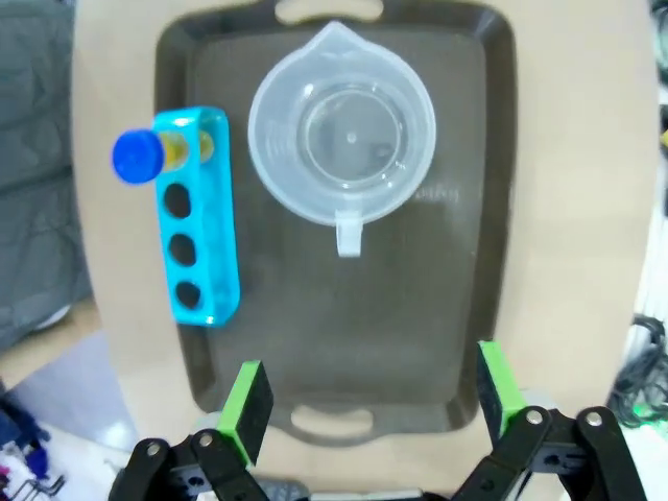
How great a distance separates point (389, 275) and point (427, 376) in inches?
4.50

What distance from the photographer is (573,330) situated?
0.328 m

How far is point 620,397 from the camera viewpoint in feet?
1.513

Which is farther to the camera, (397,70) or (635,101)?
(635,101)

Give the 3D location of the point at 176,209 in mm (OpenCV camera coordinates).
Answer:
(-122, -36, 273)

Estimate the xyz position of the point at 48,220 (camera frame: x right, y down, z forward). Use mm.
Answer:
(-348, -43, 364)

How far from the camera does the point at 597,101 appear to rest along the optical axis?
0.856 ft

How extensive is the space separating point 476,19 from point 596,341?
334mm

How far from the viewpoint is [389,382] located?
1.177ft

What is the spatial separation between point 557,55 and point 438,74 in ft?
0.374

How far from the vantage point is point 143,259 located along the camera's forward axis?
34.7 cm

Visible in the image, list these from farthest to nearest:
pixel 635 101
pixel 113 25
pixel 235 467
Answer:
pixel 113 25
pixel 635 101
pixel 235 467

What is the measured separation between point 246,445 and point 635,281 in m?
0.395

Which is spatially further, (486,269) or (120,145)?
(486,269)

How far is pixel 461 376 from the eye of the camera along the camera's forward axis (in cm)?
34.8

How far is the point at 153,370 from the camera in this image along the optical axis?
1.277 feet

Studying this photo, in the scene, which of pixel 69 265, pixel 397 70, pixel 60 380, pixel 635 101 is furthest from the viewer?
pixel 60 380

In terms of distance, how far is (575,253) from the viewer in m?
0.305

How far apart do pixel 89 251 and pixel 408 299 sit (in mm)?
336

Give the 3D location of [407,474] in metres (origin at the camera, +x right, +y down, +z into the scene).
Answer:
(0.087, 0.264, 0.403)

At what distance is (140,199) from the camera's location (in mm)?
329

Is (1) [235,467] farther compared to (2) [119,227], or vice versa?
(2) [119,227]

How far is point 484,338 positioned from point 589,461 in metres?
0.252
